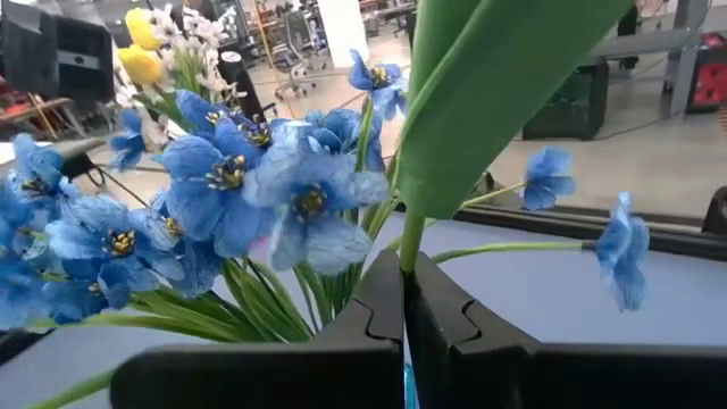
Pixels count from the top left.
the spot at pixel [81, 30] camera depth ... 0.29 m
direct distance the spot at pixel [634, 365]–the spot at pixel [646, 36] ... 2.89 m
less depth (the spot at pixel [574, 125] vs the spot at pixel [552, 275]) ... The spot at pixel [552, 275]
the spot at pixel [646, 36] depth value ... 2.18 m
depth excess of the spot at pixel [275, 44] over the spot at pixel [602, 115] ... 2.07 m
the spot at pixel [634, 365] depth from viewpoint ... 0.03 m
dist the spot at pixel [552, 275] to the spot at pixel [81, 30] ... 0.50 m
